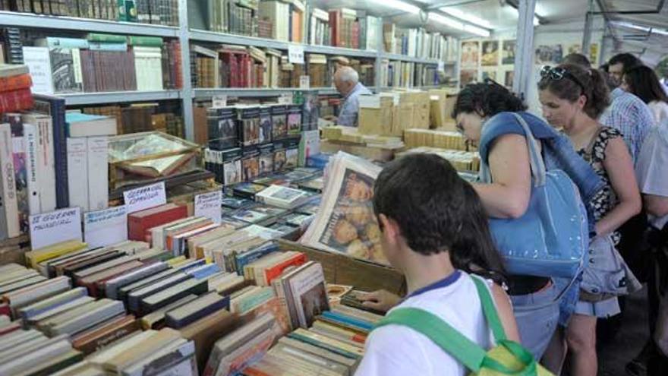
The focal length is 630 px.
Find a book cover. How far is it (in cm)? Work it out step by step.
Position in the image: (57, 142)
Edge pixels: (51, 96), (64, 206)
Size in pixels = sqrt((64 - 51)^2 + (206 - 96)^2) = 111 px
True size: about 28.6 cm
Distance from the camera = focal length * true size / size in pixels = 630 * 28.6 / 111 = 162.3 cm
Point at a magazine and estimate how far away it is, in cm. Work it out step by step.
Position in the image: (348, 211)
Edge pixels: (347, 254), (348, 154)
Size in pixels = sqrt((348 - 347)^2 + (254 - 154)^2) = 100 px
True size: about 33.3 cm
Distance from the camera = focal length * true size / size in pixels = 630 * 33.3 / 100 = 209.8 cm
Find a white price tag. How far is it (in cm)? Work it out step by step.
Position in the image: (55, 227)
Edge pixels: (30, 235), (80, 219)
Size in pixels = sqrt((80 - 30)^2 + (235 - 219)^2) = 52 px
True size: about 13.8 cm
Distance from the camera = focal length * true size / size in pixels = 630 * 13.8 / 52 = 167.2 cm
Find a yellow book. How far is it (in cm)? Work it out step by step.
Position in the image: (53, 251)
Edge pixels: (26, 260), (85, 243)
Size in pixels = sqrt((85 - 26)^2 + (260 - 243)^2) = 61 px
True size: about 15.5 cm
Distance from the camera = focal length * true size / size in pixels = 630 * 15.5 / 61 = 160.1 cm
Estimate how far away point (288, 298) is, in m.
1.579
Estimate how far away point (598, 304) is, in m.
2.018
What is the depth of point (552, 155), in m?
1.800
